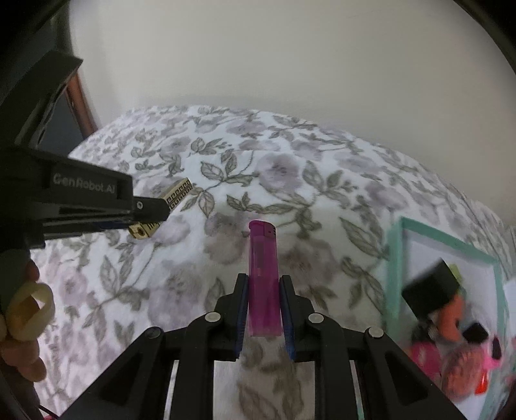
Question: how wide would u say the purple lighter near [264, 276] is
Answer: Approx. 1.8 cm.

